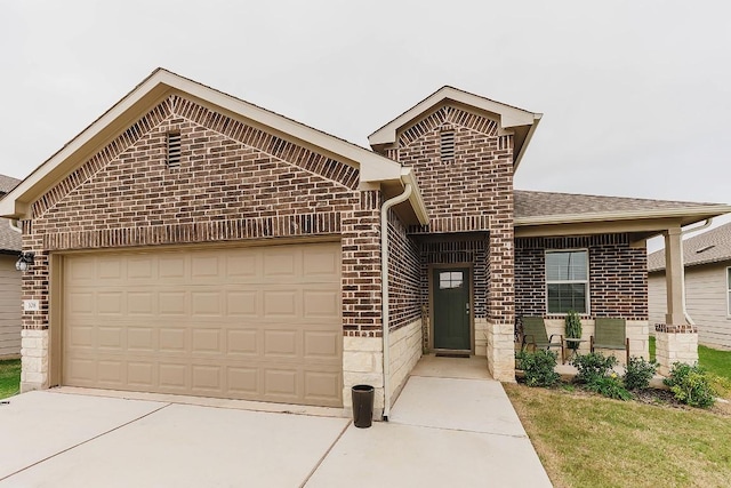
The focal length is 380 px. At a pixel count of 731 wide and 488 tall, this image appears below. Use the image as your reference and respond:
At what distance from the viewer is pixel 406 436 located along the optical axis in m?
4.41

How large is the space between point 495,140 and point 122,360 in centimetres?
784

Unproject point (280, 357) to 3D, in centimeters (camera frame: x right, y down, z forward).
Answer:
(-124, 165, 557)

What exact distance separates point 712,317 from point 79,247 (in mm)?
17941

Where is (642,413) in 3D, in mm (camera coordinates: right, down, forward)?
(4021, 2454, 5539)

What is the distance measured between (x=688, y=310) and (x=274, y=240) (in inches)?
651

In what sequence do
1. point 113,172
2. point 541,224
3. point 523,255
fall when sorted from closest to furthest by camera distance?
point 113,172 → point 541,224 → point 523,255

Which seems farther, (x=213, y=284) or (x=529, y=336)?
(x=529, y=336)

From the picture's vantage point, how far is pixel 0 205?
21.4 feet

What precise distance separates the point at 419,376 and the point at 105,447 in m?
5.07

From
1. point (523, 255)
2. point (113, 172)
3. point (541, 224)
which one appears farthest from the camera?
point (523, 255)

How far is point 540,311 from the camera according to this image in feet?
30.1

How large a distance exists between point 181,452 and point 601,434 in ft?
16.0

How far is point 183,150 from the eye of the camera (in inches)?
235

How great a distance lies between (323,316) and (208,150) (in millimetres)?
3078

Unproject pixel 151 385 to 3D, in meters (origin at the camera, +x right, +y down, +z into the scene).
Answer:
(-3.46, 2.29, 6.17)

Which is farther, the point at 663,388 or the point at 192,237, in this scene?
the point at 663,388

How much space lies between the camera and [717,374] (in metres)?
8.47

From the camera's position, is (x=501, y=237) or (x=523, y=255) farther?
(x=523, y=255)

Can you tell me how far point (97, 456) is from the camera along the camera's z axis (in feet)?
12.6

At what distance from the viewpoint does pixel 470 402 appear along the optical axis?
5758 mm

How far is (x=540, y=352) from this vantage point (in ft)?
23.9

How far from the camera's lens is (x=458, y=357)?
9367 millimetres
